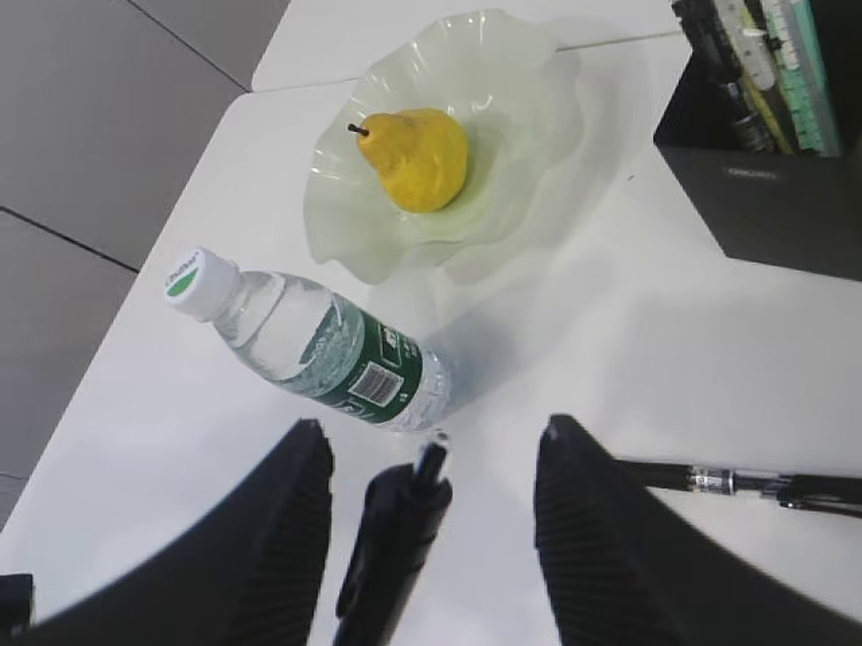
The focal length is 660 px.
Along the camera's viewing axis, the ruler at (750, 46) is 27.4 centimetres out.
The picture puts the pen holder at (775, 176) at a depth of 24.9 centimetres.
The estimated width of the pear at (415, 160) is 6.9 centimetres.
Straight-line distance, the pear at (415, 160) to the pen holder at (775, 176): 24.9 centimetres.
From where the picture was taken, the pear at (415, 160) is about 44.9 centimetres away.
